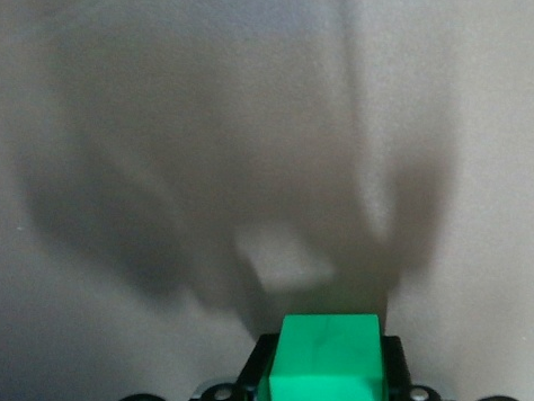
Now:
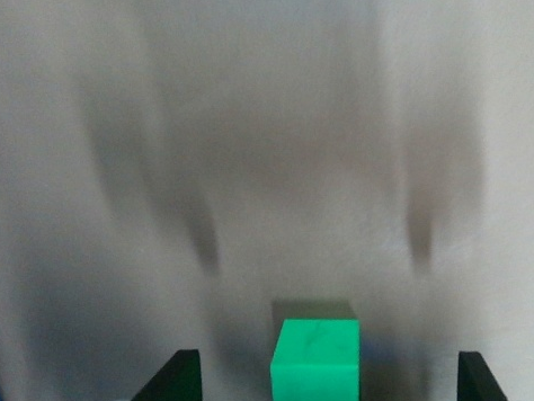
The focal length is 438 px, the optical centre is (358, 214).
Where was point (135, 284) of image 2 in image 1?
[16, 277]
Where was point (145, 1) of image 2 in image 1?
out of view
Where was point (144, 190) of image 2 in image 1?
[13, 148]
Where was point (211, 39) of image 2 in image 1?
out of view
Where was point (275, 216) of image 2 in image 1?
[202, 181]
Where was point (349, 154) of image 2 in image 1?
[299, 94]
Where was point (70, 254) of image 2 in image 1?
out of view
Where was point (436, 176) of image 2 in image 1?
[413, 123]
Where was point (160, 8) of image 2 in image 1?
out of view
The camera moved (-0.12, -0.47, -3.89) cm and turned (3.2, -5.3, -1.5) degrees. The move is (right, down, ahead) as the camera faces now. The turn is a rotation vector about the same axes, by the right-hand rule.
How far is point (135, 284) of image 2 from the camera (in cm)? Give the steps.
Match in image 1: (16, 277)
Lens distortion: small
With the camera's turn undone = (16, 277) rotated by (-3.2, 5.3, 1.5) degrees = (73, 289)
Parallax in x = 73 − 135 = -62 px
Pixels from centre = 73 − 358 = -285 px
Depth = (focal length × move right − pixels from centre × move ahead) ÷ parallax = (438 × (-0.12) − (-285) × (-3.89)) ÷ (-62) = (-52.56 − 1108.65) ÷ (-62) = -1161.21 ÷ (-62) = 18.7 cm
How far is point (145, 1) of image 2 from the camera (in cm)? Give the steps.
Match in image 1: out of view, so can't triangulate
Depth ≈ 14.7 cm
